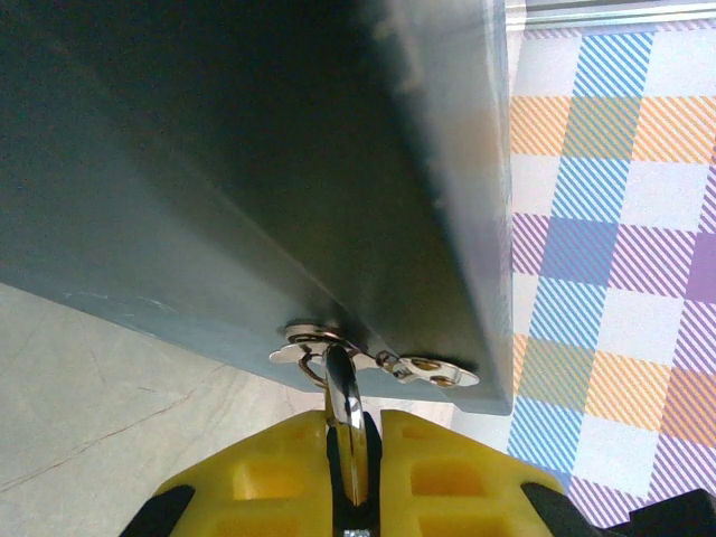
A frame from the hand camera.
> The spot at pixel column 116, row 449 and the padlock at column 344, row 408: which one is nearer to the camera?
The padlock at column 344, row 408
